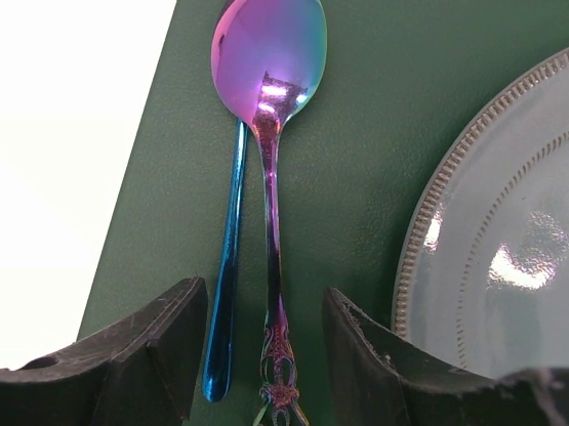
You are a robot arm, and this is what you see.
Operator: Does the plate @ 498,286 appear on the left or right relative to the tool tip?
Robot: Right
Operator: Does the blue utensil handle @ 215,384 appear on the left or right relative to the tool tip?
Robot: Left
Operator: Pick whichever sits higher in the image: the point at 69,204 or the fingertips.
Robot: The point at 69,204
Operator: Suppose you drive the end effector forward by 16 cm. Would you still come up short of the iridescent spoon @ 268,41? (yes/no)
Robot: No
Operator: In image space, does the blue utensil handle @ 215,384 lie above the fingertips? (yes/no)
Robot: No
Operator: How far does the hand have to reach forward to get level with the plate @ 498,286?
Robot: 0.010 m
